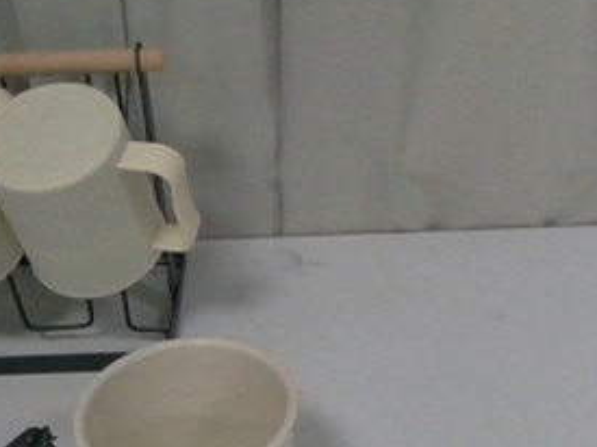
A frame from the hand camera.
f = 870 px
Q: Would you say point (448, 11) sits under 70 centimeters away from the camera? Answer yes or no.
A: Yes
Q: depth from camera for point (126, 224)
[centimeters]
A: Point (126, 224) sits about 46.1 centimeters away.
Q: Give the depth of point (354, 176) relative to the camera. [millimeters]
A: Point (354, 176) sits about 615 millimeters away.
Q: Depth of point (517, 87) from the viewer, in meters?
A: The depth is 0.568 meters.
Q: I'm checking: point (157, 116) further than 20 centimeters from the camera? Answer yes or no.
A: Yes
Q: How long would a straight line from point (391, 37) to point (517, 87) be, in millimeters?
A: Around 95 millimeters.
